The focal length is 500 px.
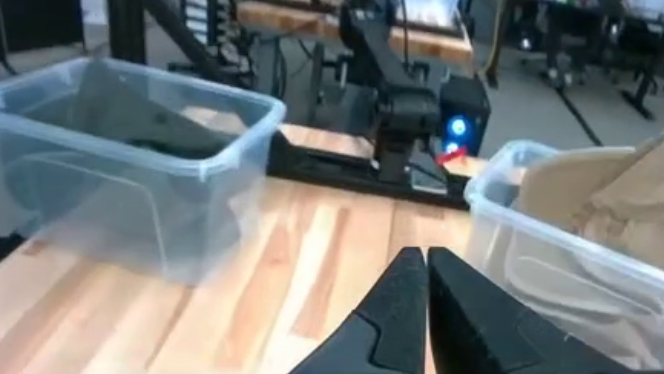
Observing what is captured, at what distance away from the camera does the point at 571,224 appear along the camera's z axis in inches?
19.25

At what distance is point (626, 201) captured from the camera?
44.3 cm

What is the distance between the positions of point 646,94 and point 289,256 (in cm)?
513.9

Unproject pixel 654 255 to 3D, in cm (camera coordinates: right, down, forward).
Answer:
(30.4, 6.4, 43.7)

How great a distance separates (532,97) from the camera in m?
4.243

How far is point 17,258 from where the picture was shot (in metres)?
0.523

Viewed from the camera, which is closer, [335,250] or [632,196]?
[632,196]

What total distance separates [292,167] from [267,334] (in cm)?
29.5

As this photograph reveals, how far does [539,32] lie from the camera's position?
4.423 metres

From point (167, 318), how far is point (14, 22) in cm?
317.0

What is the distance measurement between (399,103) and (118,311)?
0.401m

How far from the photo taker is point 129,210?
0.479 m

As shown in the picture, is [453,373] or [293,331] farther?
[293,331]

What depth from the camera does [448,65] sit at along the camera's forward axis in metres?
1.607

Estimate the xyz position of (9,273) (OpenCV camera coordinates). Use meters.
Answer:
(-0.302, 0.082, 0.503)

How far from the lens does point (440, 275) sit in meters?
0.088

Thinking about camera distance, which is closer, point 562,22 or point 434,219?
point 434,219

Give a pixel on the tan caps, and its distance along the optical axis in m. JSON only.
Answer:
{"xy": [635, 200], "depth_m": 0.438}
